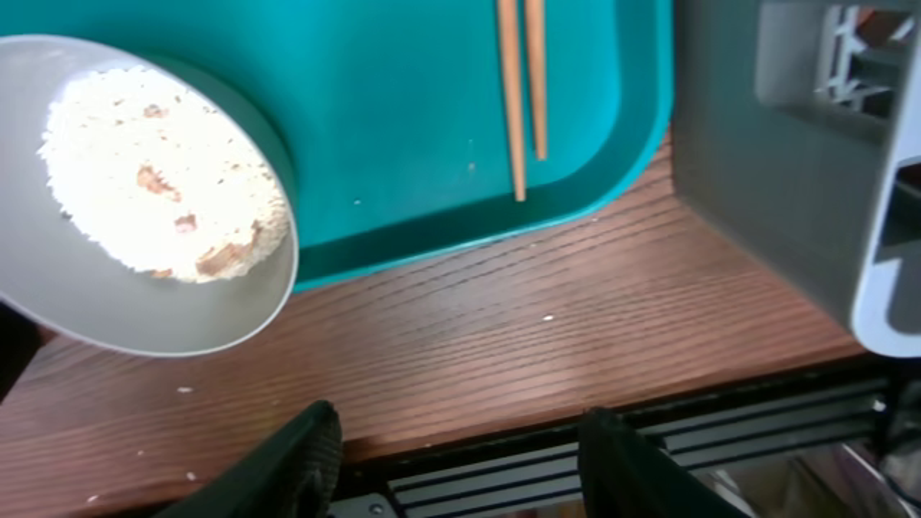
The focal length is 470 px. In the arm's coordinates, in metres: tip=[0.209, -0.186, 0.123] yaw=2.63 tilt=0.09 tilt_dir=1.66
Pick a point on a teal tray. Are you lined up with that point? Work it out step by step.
Teal tray: pixel (418, 130)
Where the gripper would land: (446, 188)
Offset right in the image: about -0.011 m
Offset up in the image: about 0.026 m
Image right, in the arm's axes = (cos(yaw), sin(yaw)) = (cos(2.63), sin(2.63)) = (-0.872, 0.490)
Image up, in the arm's axes = (-sin(yaw), cos(yaw)) = (-0.490, -0.872)
Move = offset right * image right + offset up * image up = -0.011 * (-0.872, 0.490) + 0.026 * (-0.490, -0.872) = (-0.003, -0.028) m
New position = tip + move = (0.209, -0.186) + (-0.003, -0.028) = (0.206, -0.214) m
Distance to move = sqrt((-0.003)^2 + (-0.028)^2) = 0.028 m
Lined up (within 0.02 m)? 0.028 >= 0.02, so no
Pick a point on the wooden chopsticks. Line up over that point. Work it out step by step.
Wooden chopsticks: pixel (513, 87)
Where the gripper would land: (446, 188)
Offset right in the image: about 0.027 m
Offset up in the image: about 0.044 m
Image right, in the arm's axes = (cos(yaw), sin(yaw)) = (cos(2.63), sin(2.63)) = (-0.872, 0.490)
Image up, in the arm's axes = (-sin(yaw), cos(yaw)) = (-0.490, -0.872)
Move = offset right * image right + offset up * image up = 0.027 * (-0.872, 0.490) + 0.044 * (-0.490, -0.872) = (-0.045, -0.025) m
New position = tip + move = (0.209, -0.186) + (-0.045, -0.025) = (0.164, -0.211) m
Distance to move = sqrt((-0.045)^2 + (-0.025)^2) = 0.051 m
Already lined up (within 0.02 m)? 0.051 >= 0.02, so no
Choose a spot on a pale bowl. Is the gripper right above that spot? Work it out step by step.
Pale bowl: pixel (130, 311)
Where the gripper would land: (446, 188)
Offset right in the image: about -0.135 m
Offset up in the image: about -0.042 m
Image right, in the arm's axes = (cos(yaw), sin(yaw)) = (cos(2.63), sin(2.63)) = (-0.872, 0.490)
Image up, in the arm's axes = (-sin(yaw), cos(yaw)) = (-0.490, -0.872)
Move = offset right * image right + offset up * image up = -0.135 * (-0.872, 0.490) + (-0.042) * (-0.490, -0.872) = (0.138, -0.030) m
New position = tip + move = (0.209, -0.186) + (0.138, -0.030) = (0.347, -0.216) m
Distance to move = sqrt(0.138^2 + (-0.030)^2) = 0.141 m
Lined up (within 0.02 m)? 0.141 >= 0.02, so no
